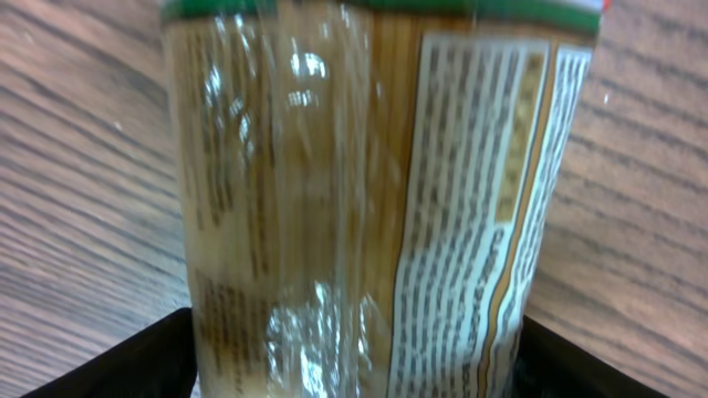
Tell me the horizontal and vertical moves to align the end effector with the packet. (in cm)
Right by 0.4 cm, up by 5.9 cm
